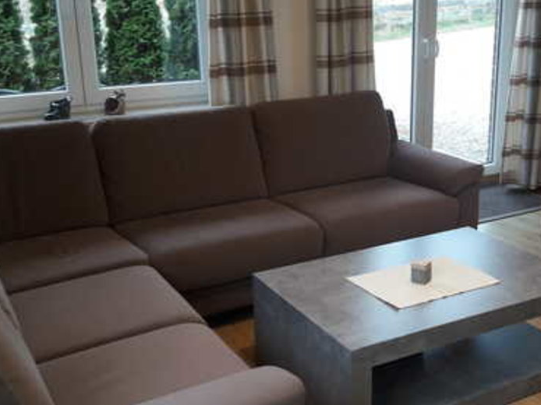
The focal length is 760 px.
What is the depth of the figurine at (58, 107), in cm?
380.9
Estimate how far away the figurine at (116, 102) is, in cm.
391.5
